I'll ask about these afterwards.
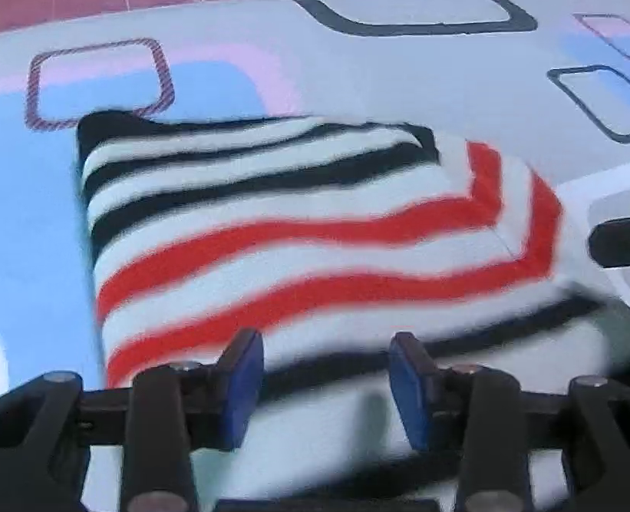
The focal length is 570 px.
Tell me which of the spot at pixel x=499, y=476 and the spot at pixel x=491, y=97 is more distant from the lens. spot at pixel x=491, y=97
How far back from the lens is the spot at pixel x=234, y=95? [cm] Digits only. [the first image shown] 35.7
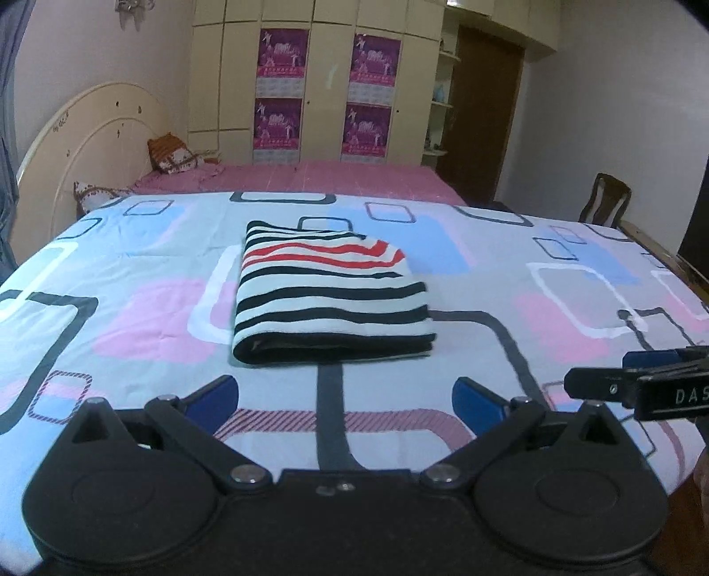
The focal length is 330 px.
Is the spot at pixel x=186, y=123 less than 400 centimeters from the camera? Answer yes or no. yes
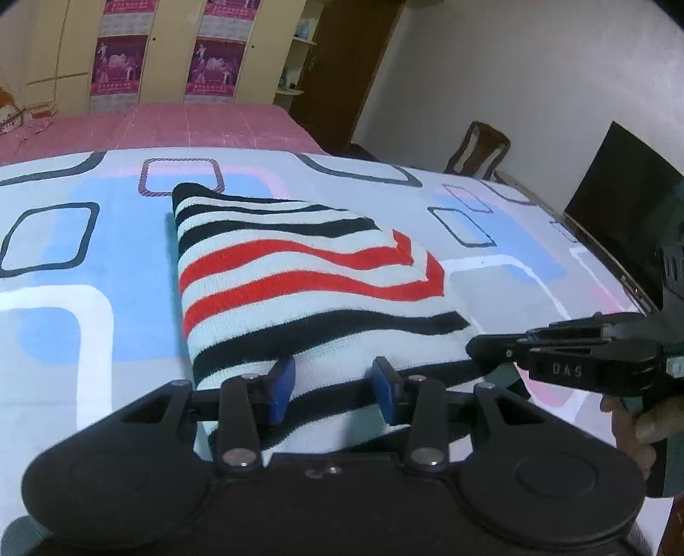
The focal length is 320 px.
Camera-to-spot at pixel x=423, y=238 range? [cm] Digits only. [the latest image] 35.7
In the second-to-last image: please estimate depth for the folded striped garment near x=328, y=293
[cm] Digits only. 36.8
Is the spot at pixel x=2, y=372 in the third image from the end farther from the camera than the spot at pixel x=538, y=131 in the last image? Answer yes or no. no
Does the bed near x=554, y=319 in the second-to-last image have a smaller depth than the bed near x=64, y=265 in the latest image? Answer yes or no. no
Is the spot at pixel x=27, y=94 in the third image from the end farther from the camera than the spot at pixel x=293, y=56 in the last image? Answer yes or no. no
